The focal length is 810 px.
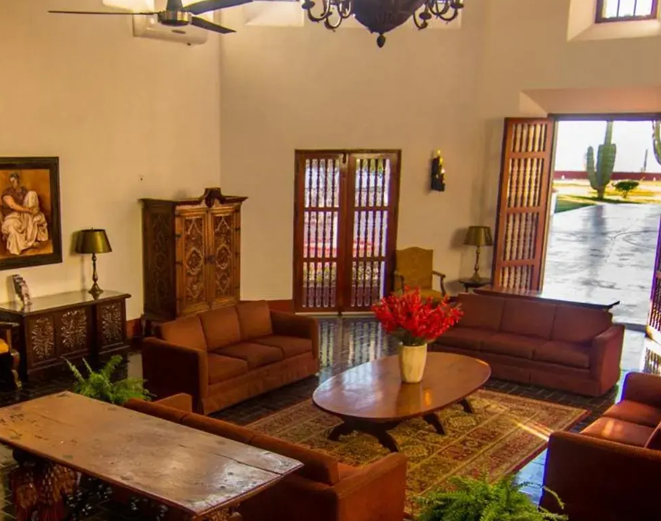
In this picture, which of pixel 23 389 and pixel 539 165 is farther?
pixel 539 165

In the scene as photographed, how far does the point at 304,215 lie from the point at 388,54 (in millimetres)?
2808

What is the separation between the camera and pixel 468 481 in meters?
5.16

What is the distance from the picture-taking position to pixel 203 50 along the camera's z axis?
40.9 ft

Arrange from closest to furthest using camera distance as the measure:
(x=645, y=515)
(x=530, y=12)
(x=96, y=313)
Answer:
(x=645, y=515) → (x=96, y=313) → (x=530, y=12)

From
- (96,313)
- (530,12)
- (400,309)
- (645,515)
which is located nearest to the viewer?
(645,515)

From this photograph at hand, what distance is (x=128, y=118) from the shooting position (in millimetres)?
11382

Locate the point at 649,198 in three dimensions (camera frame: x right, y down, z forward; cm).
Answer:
(798, -153, 2035)

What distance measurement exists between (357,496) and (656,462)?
221 cm

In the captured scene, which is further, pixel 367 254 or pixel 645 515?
pixel 367 254

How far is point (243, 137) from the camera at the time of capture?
12.9m

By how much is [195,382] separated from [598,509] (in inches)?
167

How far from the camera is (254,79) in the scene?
12.8 m

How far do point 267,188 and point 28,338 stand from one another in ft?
15.5

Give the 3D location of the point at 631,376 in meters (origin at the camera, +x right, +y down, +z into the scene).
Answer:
(3.00, 1.16, 7.93)

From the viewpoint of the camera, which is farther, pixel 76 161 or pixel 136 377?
pixel 76 161

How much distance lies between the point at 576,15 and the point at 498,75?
1.39 meters

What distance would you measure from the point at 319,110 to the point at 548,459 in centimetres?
801

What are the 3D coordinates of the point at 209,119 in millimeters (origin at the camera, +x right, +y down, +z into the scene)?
(-1814, -2101, 12706)

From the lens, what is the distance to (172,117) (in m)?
12.1

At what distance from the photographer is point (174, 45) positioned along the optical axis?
1196 cm

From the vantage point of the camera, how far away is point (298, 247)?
1320 cm

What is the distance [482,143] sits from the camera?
13.3m
